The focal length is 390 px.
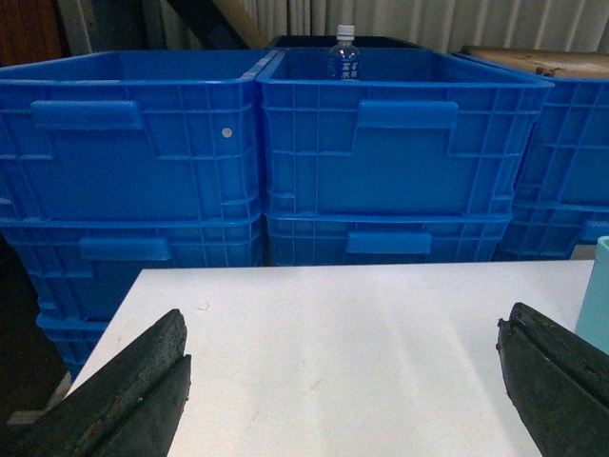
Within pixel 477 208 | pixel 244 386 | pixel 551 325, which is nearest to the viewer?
pixel 551 325

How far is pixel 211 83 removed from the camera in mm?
371

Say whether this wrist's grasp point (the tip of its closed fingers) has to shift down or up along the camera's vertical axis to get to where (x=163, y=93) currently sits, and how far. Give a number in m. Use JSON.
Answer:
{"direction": "up", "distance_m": 0.165}

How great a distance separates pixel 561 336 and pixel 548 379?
0.034ft

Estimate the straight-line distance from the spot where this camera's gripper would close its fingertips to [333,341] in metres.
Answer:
0.284

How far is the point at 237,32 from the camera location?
3.772 feet

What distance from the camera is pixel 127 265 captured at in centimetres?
48.2

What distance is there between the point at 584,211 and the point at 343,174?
0.339 m

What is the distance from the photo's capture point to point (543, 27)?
142.0cm

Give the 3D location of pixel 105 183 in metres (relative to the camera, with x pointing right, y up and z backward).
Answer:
(-0.230, 0.061, -0.425)

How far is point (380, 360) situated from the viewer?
0.352 metres

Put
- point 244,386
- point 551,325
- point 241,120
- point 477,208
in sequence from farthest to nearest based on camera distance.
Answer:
1. point 477,208
2. point 241,120
3. point 244,386
4. point 551,325

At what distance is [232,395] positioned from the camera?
12.47 inches

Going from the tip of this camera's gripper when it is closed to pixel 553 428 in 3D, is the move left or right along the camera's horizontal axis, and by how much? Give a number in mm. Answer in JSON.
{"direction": "right", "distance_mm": 45}

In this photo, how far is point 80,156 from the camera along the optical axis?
0.407 metres

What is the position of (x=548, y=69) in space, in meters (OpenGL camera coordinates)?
(0.296, 0.211, -0.475)

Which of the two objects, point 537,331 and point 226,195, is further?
point 226,195

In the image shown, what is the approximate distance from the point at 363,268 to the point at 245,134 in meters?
0.210

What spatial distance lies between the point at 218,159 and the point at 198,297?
0.154 m

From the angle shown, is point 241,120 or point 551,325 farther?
point 241,120

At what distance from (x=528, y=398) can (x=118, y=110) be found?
407mm

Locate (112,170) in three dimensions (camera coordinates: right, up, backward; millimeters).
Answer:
(-218, 74, -417)

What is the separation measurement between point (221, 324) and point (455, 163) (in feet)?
1.046

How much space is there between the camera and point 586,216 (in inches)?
20.33

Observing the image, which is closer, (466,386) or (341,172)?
(466,386)

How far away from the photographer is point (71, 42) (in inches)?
29.33

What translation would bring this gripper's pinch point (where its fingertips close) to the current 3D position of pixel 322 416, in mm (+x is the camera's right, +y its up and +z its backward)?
(-1, -117, -200)
